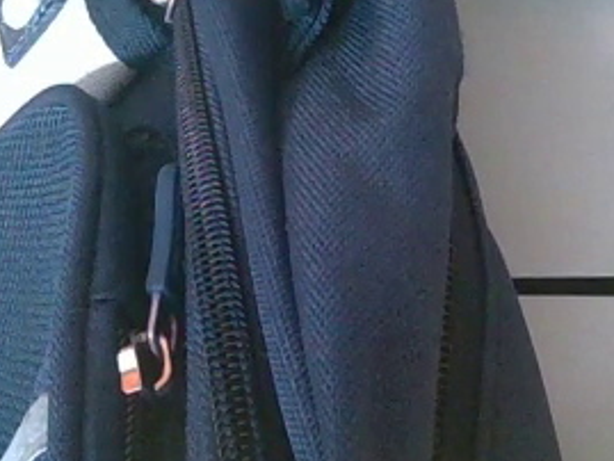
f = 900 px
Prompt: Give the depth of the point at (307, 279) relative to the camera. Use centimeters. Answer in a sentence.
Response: From the lens, the point at (307, 279) is about 11.3 centimeters away.

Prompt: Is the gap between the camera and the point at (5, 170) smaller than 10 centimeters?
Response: No

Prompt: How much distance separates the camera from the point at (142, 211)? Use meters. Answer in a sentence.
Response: The point at (142, 211) appears at a camera distance of 0.160 meters.

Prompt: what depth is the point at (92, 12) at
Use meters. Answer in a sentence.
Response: The point at (92, 12) has a depth from the camera of 0.196 meters.

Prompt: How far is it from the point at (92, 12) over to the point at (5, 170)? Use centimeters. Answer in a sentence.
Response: Taking depth into account, the point at (92, 12) and the point at (5, 170) are 4.2 centimeters apart.

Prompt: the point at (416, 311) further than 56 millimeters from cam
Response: Yes

